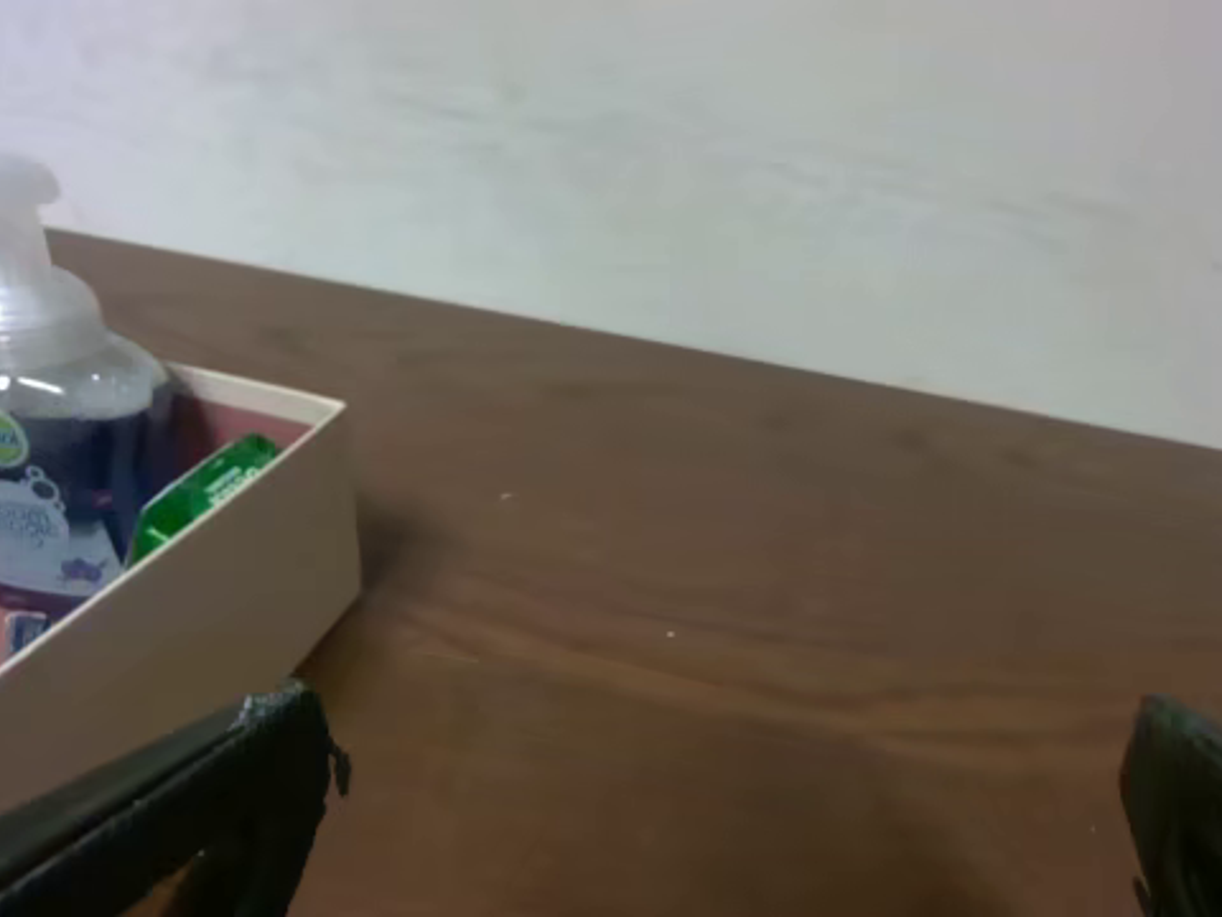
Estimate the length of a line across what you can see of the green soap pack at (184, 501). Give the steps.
True size ≈ 5.2 cm
Endpoints: (133, 540), (268, 440)
Apparent size = sqrt((268 - 133)^2 + (540 - 440)^2) = 168 px
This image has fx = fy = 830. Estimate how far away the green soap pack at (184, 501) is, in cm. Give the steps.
Distance from the camera = focal length * true size / apparent size = 830 * 5.2 / 168 = 25.7 cm
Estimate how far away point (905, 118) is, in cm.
51.8
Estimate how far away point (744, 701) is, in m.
0.33
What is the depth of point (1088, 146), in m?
0.51
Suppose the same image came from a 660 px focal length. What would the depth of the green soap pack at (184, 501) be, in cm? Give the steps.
Distance from the camera = focal length * true size / apparent size = 660 * 5.2 / 168 = 20.4 cm
